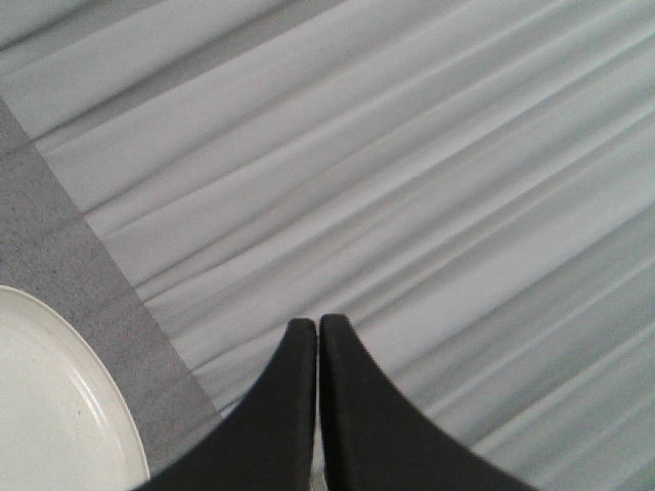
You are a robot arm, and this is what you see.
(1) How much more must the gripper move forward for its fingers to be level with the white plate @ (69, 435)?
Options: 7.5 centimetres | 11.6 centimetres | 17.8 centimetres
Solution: 17.8 centimetres
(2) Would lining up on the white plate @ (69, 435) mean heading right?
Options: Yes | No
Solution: No
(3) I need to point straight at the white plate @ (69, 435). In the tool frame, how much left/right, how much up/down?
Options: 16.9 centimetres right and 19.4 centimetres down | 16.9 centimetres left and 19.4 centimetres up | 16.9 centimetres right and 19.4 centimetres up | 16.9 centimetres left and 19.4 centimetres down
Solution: 16.9 centimetres left and 19.4 centimetres down
